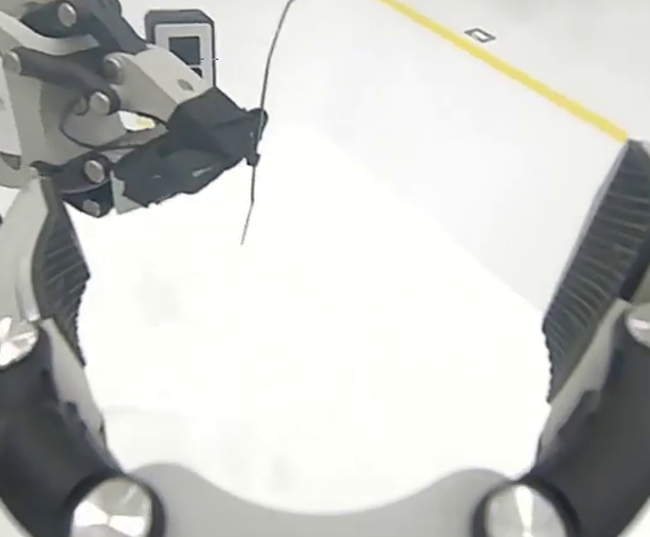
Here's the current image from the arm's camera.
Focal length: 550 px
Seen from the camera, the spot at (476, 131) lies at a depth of 1.95 m.
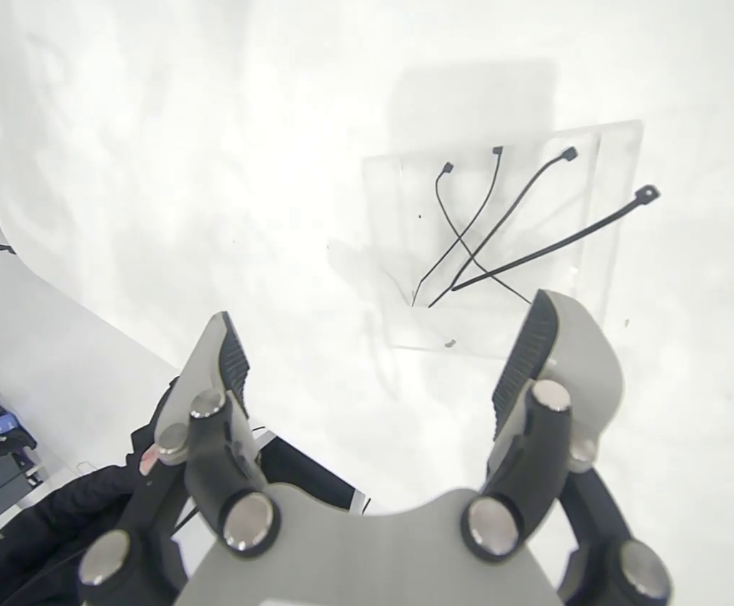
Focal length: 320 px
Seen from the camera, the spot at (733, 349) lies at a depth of 0.14 m.
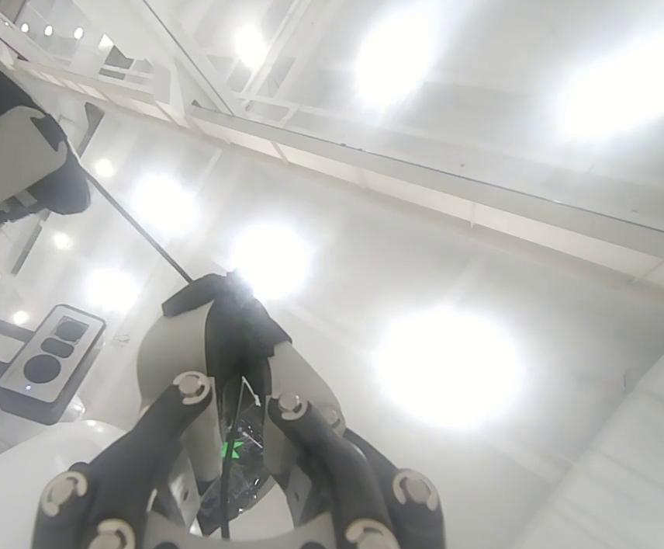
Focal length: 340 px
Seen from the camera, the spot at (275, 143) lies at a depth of 4.81 m.
